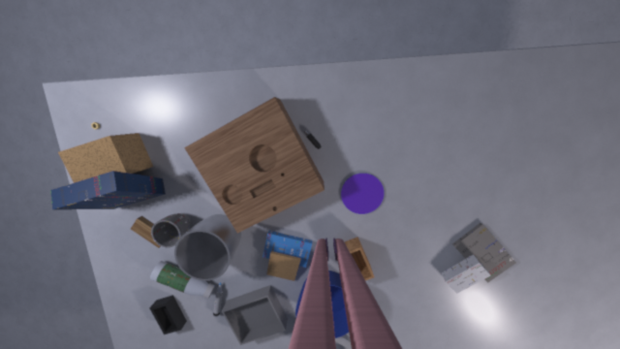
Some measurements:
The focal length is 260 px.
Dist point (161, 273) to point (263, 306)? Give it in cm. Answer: 24 cm.
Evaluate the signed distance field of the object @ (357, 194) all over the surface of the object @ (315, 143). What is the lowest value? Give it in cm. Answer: 9 cm.
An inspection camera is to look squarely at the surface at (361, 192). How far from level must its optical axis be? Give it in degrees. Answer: 90 degrees.
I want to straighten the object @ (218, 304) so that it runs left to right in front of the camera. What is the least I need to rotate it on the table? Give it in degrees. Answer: 79 degrees.
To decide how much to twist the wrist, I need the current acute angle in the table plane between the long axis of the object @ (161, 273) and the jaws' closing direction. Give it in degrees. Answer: 24 degrees.
